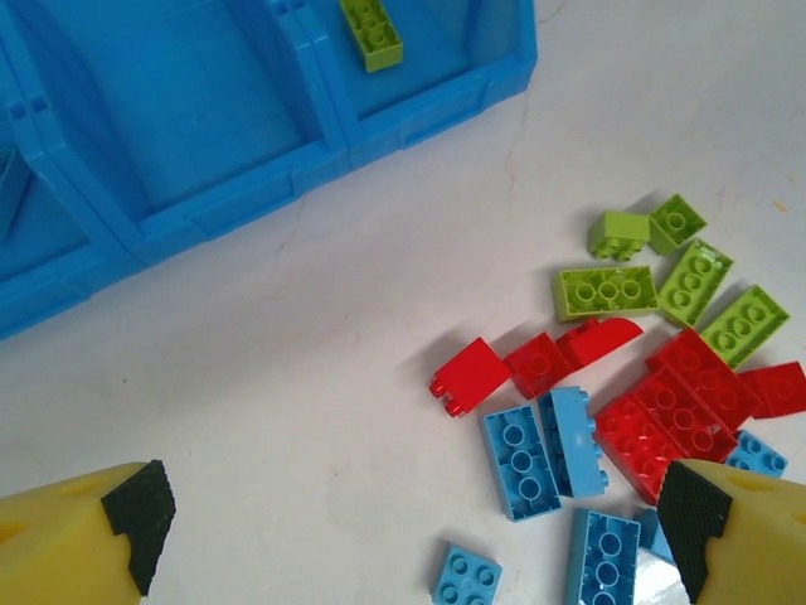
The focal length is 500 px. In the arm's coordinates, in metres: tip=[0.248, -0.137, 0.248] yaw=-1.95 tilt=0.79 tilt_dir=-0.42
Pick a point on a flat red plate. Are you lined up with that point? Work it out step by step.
Flat red plate: pixel (668, 416)
Going straight down, the gripper lands at: (397, 480)
Offset right in the picture ≈ 0.171 m
Offset up in the picture ≈ 0.036 m
Picture right, in the arm's axes = (cos(yaw), sin(yaw)) = (cos(-1.95), sin(-1.95)) = (-0.370, -0.929)
Picture up, in the arm's axes = (-sin(yaw), cos(yaw)) = (0.929, -0.370)
Move = offset right × picture right + offset up × picture up = 0.171 × (-0.370, -0.929) + 0.036 × (0.929, -0.370) = (-0.030, -0.172) m
New position = tip + move = (0.248, -0.137) + (-0.030, -0.172) = (0.218, -0.309) m
Length of the move = √((-0.030)² + (-0.172)²) = 0.175 m
Lined up (within 0.02 m)? 0.175 ≥ 0.02, so no
